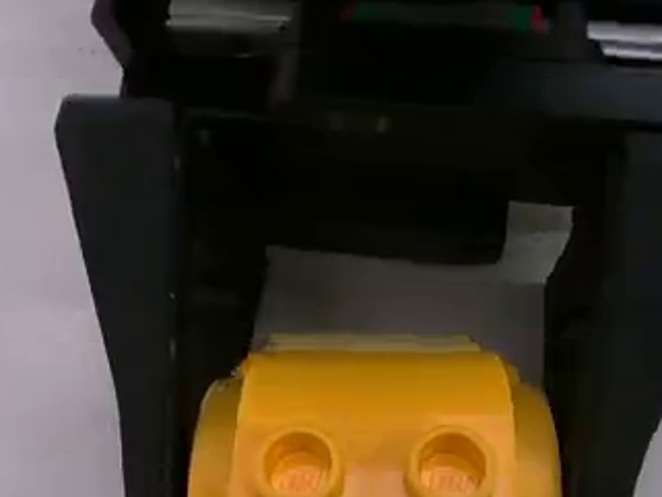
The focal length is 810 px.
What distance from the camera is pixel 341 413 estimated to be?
3.65 inches

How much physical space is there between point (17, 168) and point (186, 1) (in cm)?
10.0

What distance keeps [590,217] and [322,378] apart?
5.1 cm

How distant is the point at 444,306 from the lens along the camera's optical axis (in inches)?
6.80

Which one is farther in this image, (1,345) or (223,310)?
(1,345)

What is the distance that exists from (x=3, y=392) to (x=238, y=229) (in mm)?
61

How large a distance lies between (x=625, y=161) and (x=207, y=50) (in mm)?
65

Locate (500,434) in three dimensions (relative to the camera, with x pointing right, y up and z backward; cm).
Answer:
(1.9, -2.1, -9.0)

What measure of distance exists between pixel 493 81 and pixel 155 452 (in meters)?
0.07

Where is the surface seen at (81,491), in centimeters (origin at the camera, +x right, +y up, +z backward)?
(-4.6, -4.5, -15.0)

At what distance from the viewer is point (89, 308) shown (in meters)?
0.18

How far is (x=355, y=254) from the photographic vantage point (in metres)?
0.17

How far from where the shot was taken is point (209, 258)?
135 mm

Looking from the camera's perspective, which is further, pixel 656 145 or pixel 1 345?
pixel 1 345

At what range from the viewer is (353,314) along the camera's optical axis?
172 millimetres

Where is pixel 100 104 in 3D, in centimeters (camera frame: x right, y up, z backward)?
(-3.4, 2.1, -12.0)

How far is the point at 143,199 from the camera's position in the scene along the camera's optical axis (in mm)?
119

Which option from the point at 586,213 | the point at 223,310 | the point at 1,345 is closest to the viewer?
the point at 586,213

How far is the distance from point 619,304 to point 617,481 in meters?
0.03

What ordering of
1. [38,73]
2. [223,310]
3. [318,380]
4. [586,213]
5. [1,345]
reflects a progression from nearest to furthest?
[318,380], [586,213], [223,310], [1,345], [38,73]

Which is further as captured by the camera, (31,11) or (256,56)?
(31,11)

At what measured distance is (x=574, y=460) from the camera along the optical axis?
4.35 inches

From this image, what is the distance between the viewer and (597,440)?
0.11m
